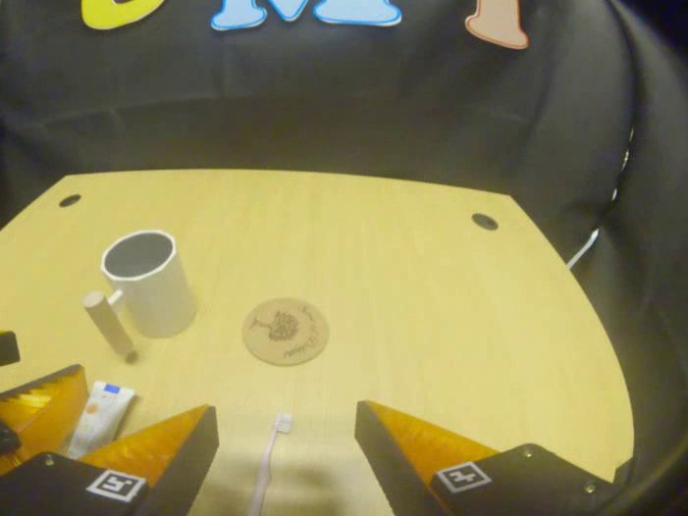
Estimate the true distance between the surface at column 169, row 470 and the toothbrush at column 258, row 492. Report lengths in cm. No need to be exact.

15 cm

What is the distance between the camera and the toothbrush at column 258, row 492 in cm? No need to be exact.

17 cm

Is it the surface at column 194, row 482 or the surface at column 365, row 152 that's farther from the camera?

the surface at column 365, row 152

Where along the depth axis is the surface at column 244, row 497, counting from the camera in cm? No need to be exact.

16 cm

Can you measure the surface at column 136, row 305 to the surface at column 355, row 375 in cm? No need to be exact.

21 cm

